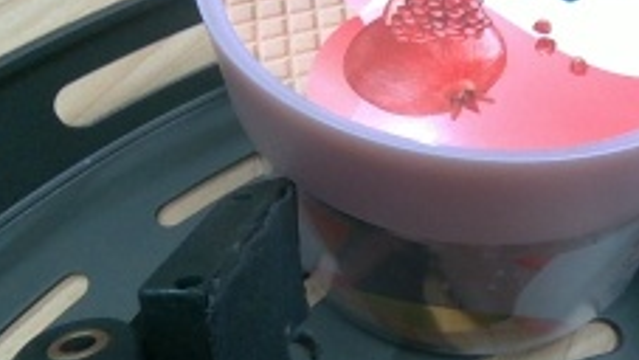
The depth at the tub at pixel (x=494, y=4) is 3.1 inches.
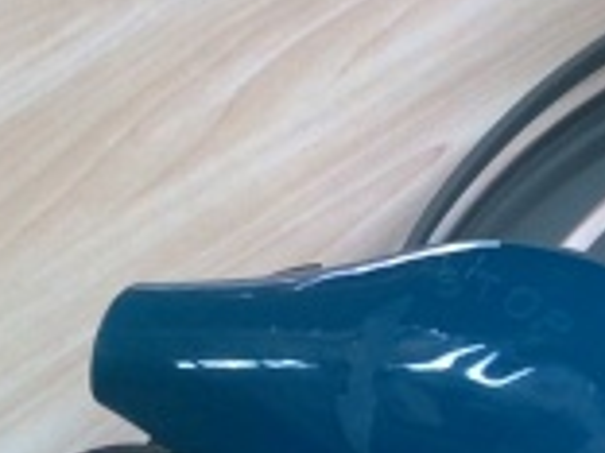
The depth at the spot at (x=145, y=265) is 10.6 inches.
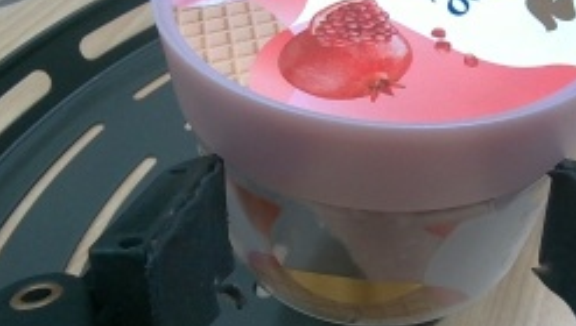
The depth at the spot at (x=495, y=10) is 3.3 inches.
